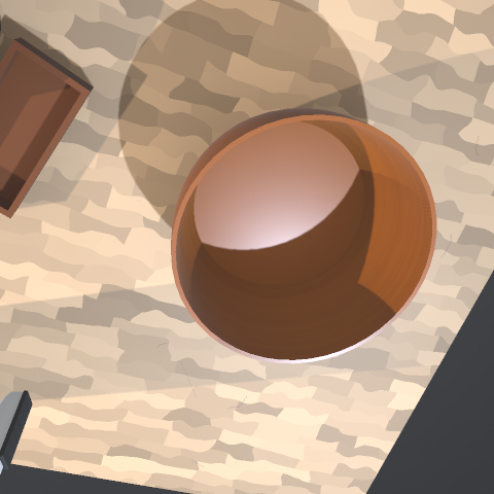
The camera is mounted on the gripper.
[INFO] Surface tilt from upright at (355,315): 5 degrees
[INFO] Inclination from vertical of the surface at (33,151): 90 degrees
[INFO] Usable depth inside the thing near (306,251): 6.7 centimeters
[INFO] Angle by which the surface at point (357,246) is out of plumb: 22 degrees
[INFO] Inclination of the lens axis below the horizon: 65 degrees
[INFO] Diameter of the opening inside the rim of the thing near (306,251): 13.2 centimeters
